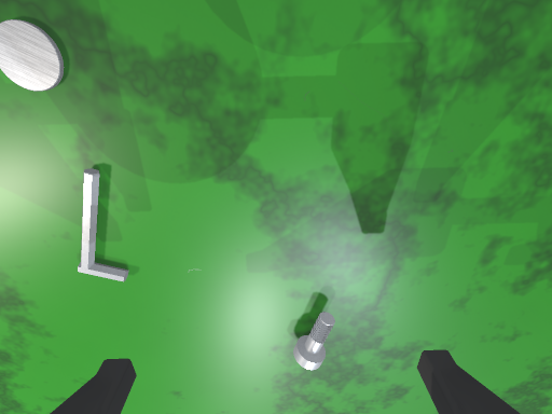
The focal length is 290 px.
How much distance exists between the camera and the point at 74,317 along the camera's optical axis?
5.50 inches

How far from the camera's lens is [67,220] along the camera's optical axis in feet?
0.377

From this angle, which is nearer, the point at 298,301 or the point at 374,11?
the point at 374,11

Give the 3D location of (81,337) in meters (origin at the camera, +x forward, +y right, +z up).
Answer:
(0.146, -0.099, -0.067)

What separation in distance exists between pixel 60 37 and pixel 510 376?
268 mm

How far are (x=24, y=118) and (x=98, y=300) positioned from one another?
83mm

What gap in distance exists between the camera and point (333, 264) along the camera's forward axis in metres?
0.128

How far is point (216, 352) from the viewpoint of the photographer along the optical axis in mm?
154

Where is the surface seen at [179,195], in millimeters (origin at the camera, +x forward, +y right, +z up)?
(111, -37, 4)

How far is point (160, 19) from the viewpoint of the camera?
0.085 m

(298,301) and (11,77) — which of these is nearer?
(11,77)

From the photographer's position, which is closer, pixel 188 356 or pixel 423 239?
pixel 423 239

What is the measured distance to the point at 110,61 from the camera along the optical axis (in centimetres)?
9.0

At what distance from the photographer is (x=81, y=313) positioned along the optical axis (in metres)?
0.138

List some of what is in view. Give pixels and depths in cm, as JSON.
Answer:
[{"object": "bolt", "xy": [312, 346], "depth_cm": 13.7}, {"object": "hex key", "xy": [91, 232], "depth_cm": 11.3}, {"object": "coin", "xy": [29, 56], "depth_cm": 8.7}]

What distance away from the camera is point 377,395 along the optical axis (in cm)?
17.6

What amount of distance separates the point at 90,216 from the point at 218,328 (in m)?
0.080

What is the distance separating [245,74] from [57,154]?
7.3cm
